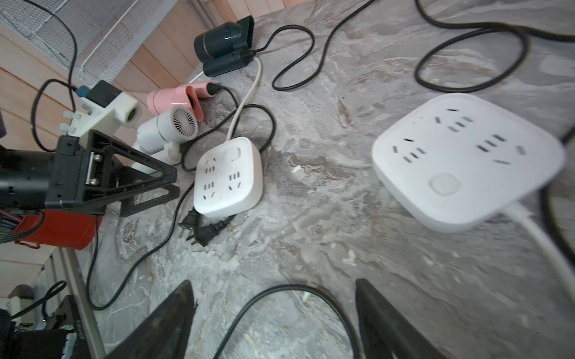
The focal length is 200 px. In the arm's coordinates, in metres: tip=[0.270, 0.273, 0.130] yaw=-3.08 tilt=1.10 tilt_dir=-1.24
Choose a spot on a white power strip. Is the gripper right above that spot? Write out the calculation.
White power strip: at (228, 190)
Where the gripper would land: (337, 302)
Gap right in the picture ≈ -0.112 m
Gap up in the picture ≈ 0.118 m
Picture right, in the arm's axes = (cos(yaw), sin(yaw)) = (cos(-3.08), sin(-3.08)) = (-0.998, -0.062)
Picture up, in the arm's axes = (-sin(yaw), cos(yaw)) = (0.062, -0.998)
Move = gap right × picture right + gap up × picture up = -0.112 × (-0.998, -0.062) + 0.118 × (0.062, -0.998) = (0.119, -0.111) m
Target = tip + move = (0.270, 0.273) + (0.119, -0.111) = (0.389, 0.162) m
Length of the move = √(0.119² + (-0.111)²) = 0.163 m
Lined up (within 0.02 m)? 0.163 ≥ 0.02, so no
